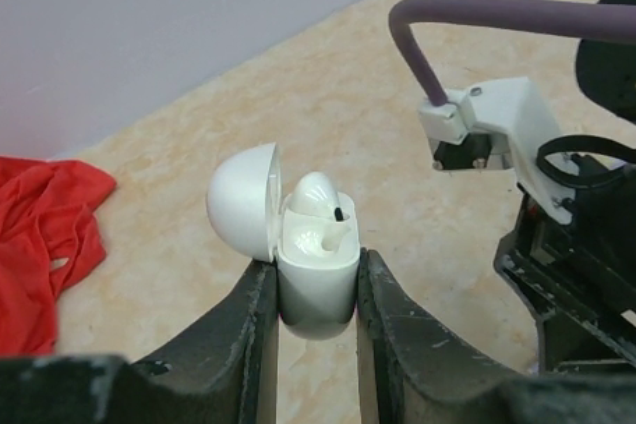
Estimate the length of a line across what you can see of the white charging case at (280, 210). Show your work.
Real size ≈ 4.8 cm
Endpoints: (237, 153), (353, 308)
Size in the image = √((353 − 237)² + (308 − 153)²) = 194 px
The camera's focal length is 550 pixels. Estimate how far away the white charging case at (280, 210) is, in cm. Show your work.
Distance = focal length × real size ÷ size in the image = 550 × 4.8 ÷ 194 = 13.6 cm
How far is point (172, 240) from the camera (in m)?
0.520
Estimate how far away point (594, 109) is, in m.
0.557
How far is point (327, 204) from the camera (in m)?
0.145
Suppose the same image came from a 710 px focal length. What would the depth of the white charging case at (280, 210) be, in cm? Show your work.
Distance = focal length × real size ÷ size in the image = 710 × 4.8 ÷ 194 = 17.6 cm
